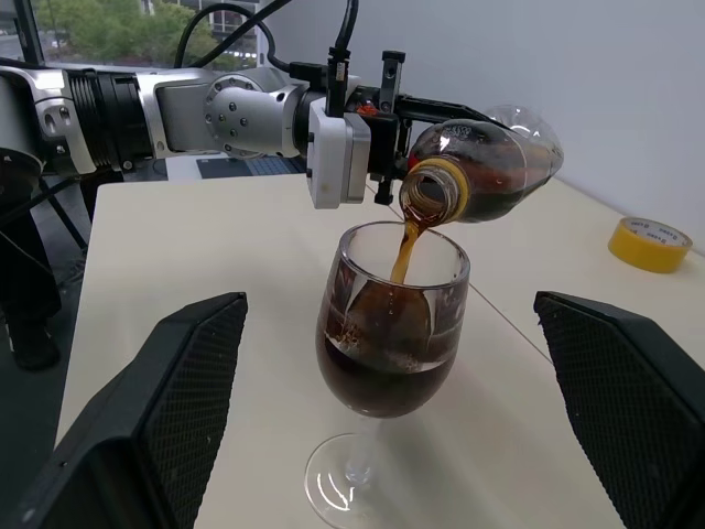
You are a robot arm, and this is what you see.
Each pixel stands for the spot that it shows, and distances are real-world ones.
<question>dist the spot at [378, 315] to the spot at [151, 85]?</question>
<answer>8.7 in</answer>
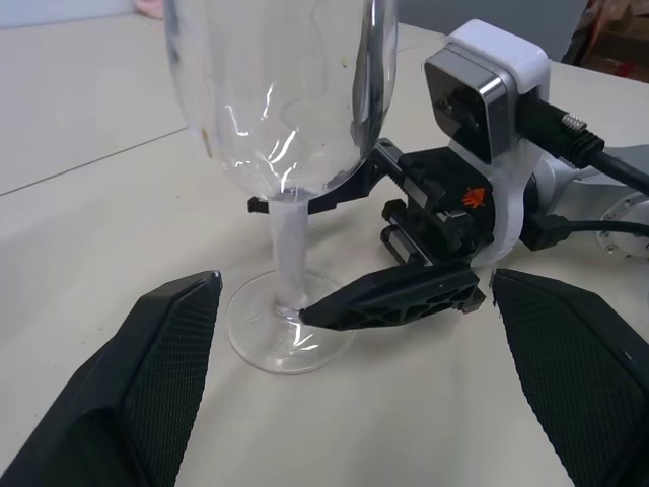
<question>dist the spot at [570, 343] to the spot at [248, 409]?</question>
<answer>5.6 in</answer>
